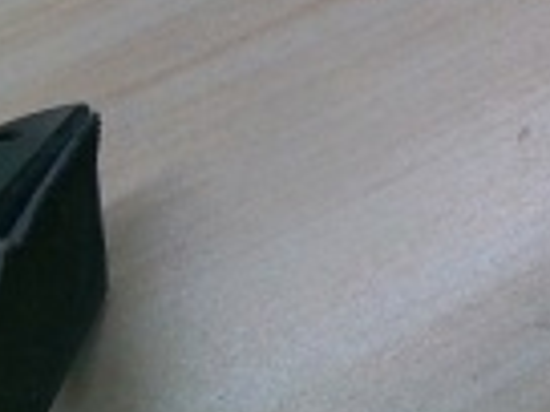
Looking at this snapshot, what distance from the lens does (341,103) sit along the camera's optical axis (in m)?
0.12

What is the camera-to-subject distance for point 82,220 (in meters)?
0.09

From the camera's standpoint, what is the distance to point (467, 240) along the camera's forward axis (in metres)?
0.11

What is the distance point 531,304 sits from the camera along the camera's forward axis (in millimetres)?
109

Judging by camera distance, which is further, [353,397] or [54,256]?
[353,397]

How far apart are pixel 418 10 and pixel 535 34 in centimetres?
1.7

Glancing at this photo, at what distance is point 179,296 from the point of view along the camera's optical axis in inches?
4.41

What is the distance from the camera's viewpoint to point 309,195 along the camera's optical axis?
11.6 cm

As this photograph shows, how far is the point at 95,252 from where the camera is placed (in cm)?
9.9

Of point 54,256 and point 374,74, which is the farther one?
point 374,74

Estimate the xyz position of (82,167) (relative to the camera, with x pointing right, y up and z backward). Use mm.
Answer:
(-19, 4, -88)

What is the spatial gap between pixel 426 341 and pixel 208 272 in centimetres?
2.8

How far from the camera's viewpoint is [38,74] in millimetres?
125

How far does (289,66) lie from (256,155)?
0.56 inches

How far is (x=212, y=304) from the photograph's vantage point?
11.1 cm

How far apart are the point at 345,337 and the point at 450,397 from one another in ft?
0.05

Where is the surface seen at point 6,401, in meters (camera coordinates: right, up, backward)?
(-0.021, -0.016, -0.075)

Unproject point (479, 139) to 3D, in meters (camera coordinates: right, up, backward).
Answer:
(0.028, 0.009, -0.117)

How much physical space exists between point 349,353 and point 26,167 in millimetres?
47

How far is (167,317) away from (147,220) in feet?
0.04
